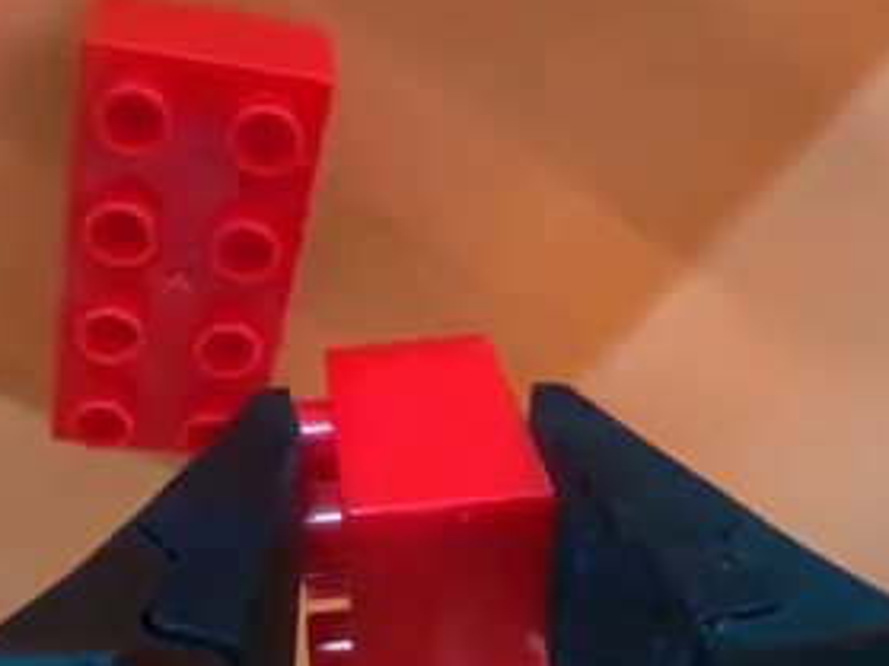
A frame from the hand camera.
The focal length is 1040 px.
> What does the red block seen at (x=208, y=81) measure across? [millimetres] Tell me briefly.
Around 30 mm across.
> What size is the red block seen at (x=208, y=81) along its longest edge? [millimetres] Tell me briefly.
I'd put the red block seen at (x=208, y=81) at 63 mm.
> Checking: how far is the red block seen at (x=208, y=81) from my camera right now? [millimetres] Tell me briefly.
That's 125 mm.
